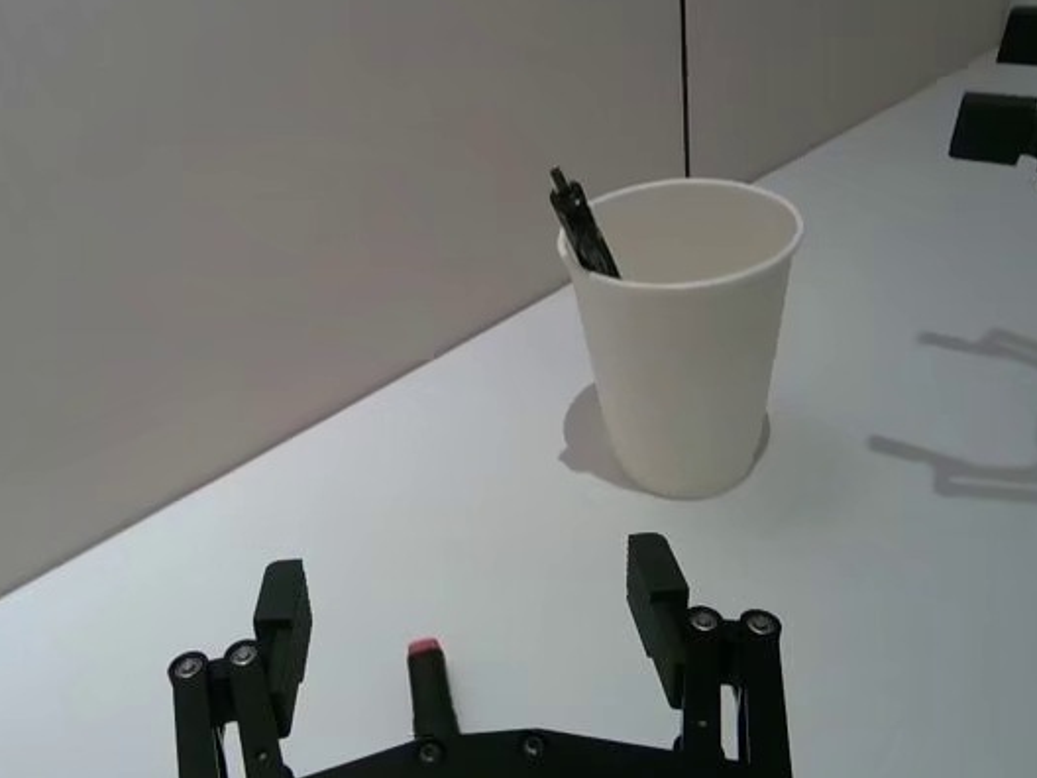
What would a ruler say the cup is, lengthwise? A rough figure will do.
Answer: 13 cm
From this photo, how wide is the cup? A rough figure will do.
Answer: 7 cm
How far into the scene is the cup, counting from the camera? A rough figure will do.
Answer: 27 cm
